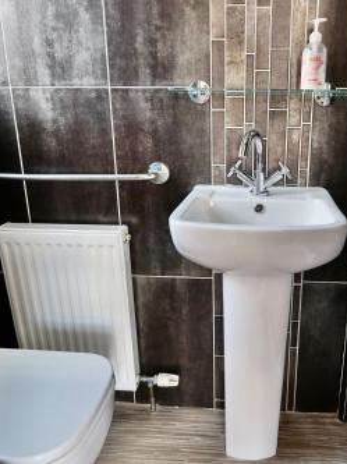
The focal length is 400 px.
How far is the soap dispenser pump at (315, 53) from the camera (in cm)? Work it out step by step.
Edge pixels: (314, 18), (313, 90)
True size ~ 20.0 cm
Size in the image = sqrt((314 - 313)**2 + (90 - 18)**2) = 72 px
Distance from the camera = focal length * true size / size in the image = 400 * 20.0 / 72 = 111.1 cm
